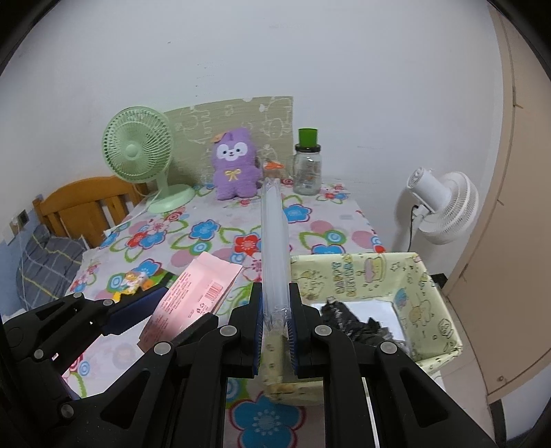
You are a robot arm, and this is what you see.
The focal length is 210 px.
### How wide must the gripper open to fit around the purple plush toy in cm?
12.7 centimetres

